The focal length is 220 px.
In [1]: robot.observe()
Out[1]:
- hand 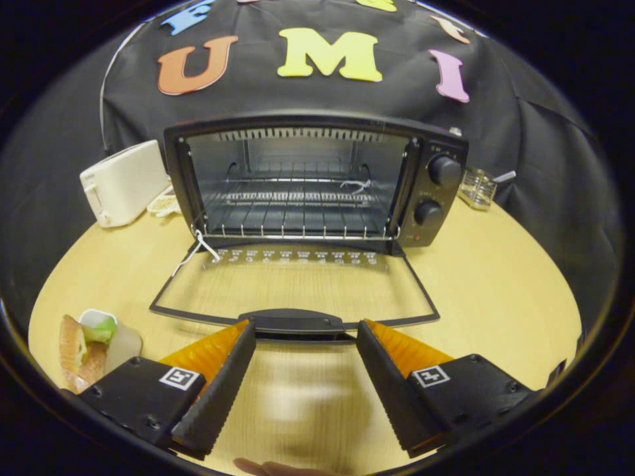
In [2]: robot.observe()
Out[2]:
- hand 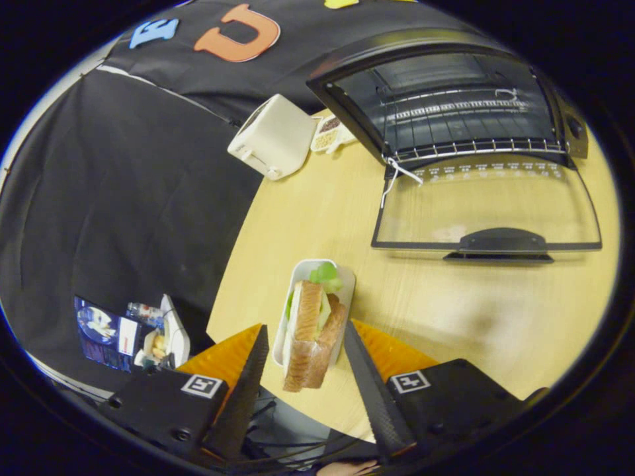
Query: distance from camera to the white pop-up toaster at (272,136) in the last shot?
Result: 37.7 centimetres, roughly.
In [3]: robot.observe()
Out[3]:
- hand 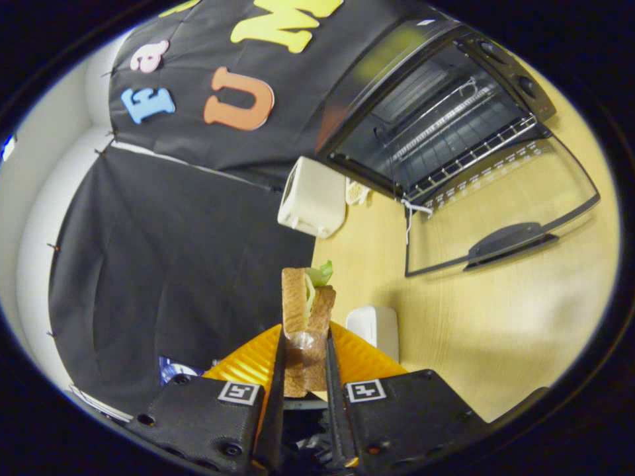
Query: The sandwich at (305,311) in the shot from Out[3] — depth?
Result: Depth: 12.8 centimetres.
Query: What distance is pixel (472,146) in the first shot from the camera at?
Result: It's roughly 61.7 centimetres from the lens.
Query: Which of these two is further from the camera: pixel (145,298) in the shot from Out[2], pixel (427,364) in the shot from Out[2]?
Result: The more distant is pixel (145,298) in the shot from Out[2].
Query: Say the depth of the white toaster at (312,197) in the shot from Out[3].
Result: It's 49.8 centimetres away.
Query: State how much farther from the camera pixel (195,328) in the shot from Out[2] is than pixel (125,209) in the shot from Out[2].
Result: 16.9 centimetres.
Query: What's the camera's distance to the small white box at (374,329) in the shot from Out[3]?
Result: Around 21.1 centimetres.
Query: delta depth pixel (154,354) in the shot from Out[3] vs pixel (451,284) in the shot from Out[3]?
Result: Depth difference is 39.9 centimetres.
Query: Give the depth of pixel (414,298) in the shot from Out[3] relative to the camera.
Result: I'd estimate 25.5 centimetres.
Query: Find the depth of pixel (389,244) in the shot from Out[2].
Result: Pixel (389,244) in the shot from Out[2] sits about 21.5 centimetres away.
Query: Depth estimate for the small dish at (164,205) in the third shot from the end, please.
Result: It's about 36.5 centimetres away.
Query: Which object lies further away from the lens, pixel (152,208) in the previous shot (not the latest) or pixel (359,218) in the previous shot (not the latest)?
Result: That's pixel (152,208) in the previous shot (not the latest).
